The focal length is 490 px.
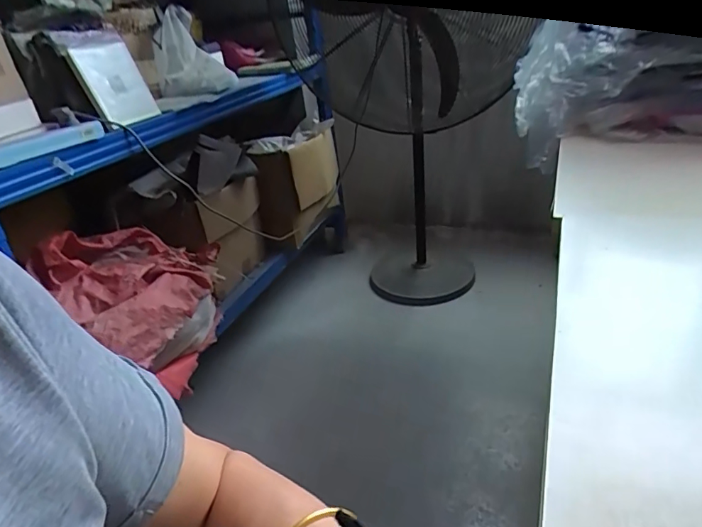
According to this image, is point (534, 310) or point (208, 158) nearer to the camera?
point (208, 158)

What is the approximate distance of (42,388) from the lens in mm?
189

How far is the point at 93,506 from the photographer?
8.07 inches

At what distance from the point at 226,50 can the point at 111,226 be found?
701mm

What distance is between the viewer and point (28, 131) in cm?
93.0

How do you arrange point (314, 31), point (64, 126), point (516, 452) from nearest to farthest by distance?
point (64, 126), point (516, 452), point (314, 31)

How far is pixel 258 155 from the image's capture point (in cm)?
152.4

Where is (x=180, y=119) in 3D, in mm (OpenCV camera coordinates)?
(-432, -364, 1233)

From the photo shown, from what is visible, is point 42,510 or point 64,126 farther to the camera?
point 64,126

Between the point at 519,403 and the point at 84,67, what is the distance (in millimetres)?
1529

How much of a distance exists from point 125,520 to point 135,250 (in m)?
1.032

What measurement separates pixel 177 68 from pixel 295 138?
45.3 centimetres

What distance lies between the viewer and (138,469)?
0.242 meters

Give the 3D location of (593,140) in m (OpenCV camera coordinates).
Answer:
(0.495, -0.251, 0.990)

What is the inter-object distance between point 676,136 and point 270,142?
1.098 meters

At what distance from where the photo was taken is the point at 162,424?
26.5 centimetres

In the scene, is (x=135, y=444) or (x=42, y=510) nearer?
(x=42, y=510)

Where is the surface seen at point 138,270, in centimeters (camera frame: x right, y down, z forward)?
(-49.1, 1.6, 112.5)

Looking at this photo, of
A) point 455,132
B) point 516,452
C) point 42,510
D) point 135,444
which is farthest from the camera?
point 455,132

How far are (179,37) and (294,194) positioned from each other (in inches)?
20.92

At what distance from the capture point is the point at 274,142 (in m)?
1.585

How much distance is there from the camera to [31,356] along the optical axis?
189 mm

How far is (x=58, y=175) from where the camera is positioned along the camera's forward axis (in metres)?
0.900
